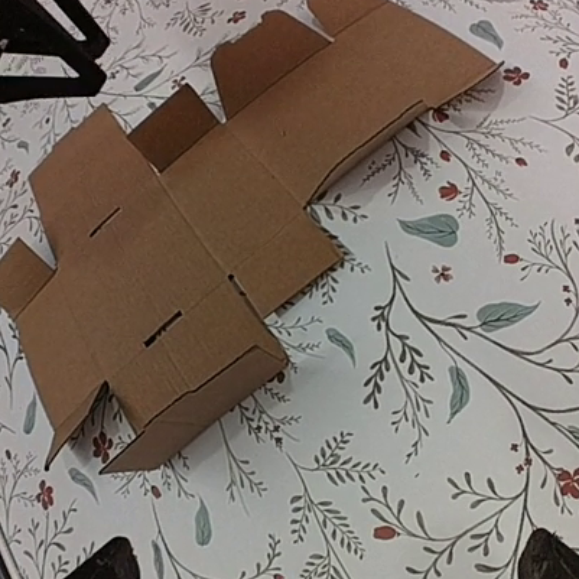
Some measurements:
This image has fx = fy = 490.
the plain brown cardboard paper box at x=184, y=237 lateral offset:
8.8 centimetres left
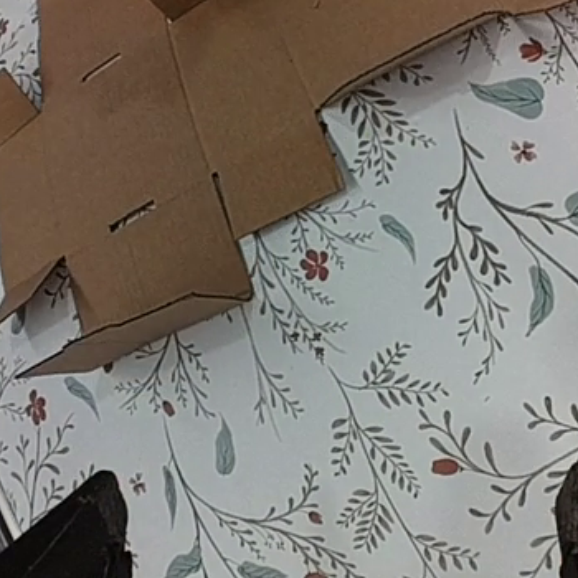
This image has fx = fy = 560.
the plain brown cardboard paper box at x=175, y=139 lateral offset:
8.3 centimetres left
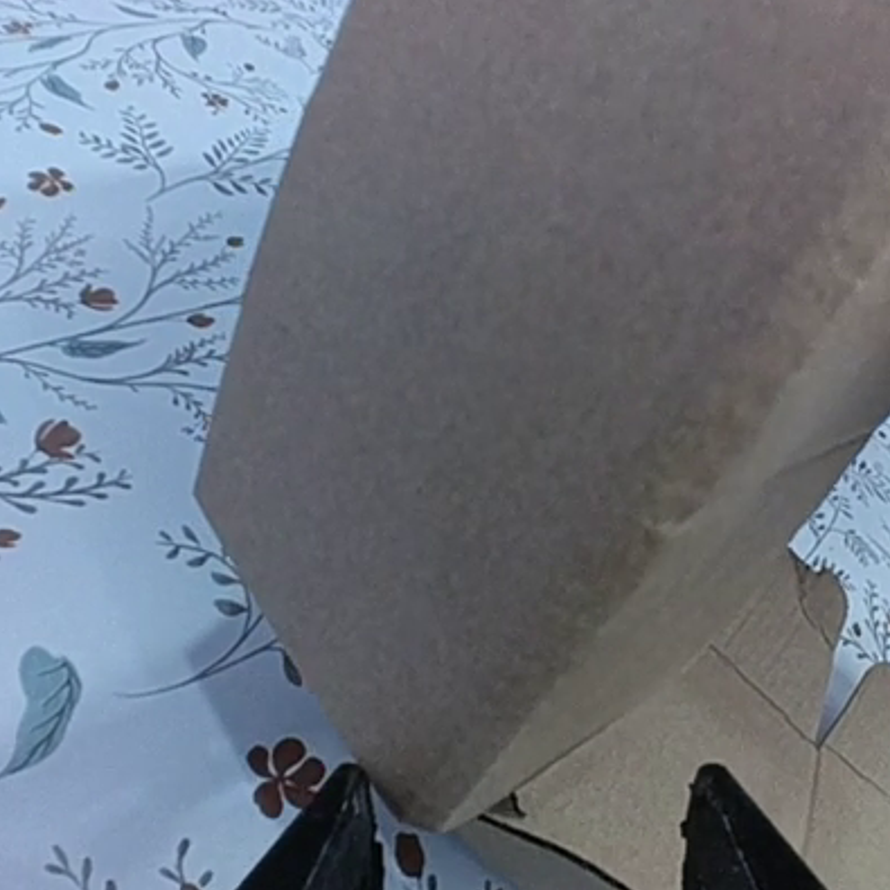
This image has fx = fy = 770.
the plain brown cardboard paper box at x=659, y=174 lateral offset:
1.0 centimetres right
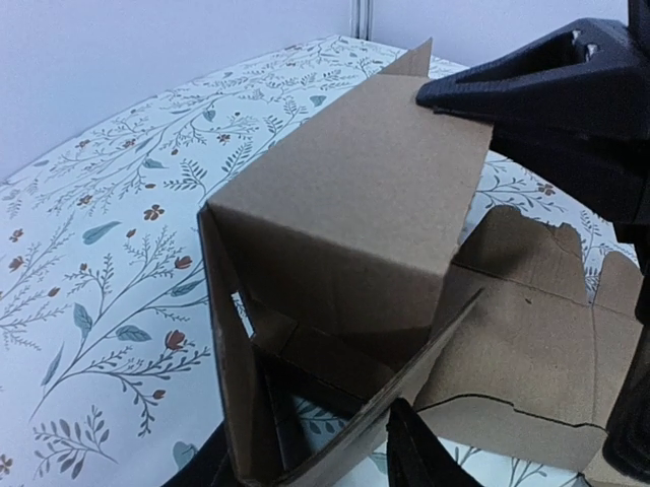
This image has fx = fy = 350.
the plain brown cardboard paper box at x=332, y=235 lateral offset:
0.2 centimetres right
